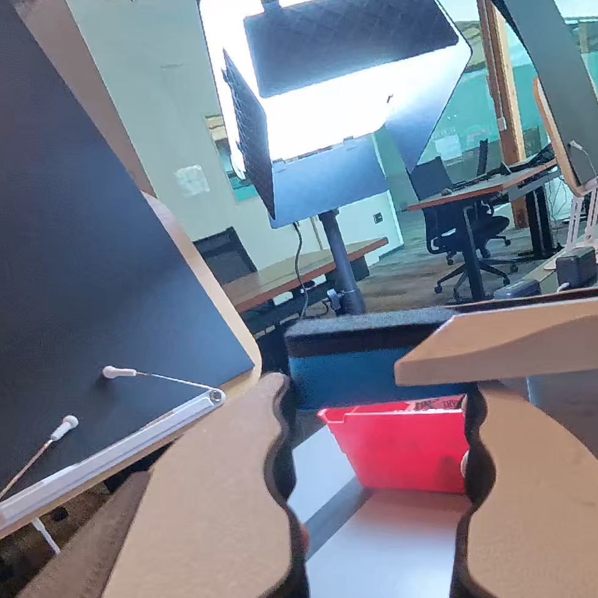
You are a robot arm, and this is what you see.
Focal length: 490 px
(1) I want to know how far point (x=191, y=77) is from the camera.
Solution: 535.7 cm
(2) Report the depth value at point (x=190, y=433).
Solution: 10.3 cm
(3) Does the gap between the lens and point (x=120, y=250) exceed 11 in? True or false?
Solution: true
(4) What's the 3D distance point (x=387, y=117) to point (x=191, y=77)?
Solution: 503.7 cm
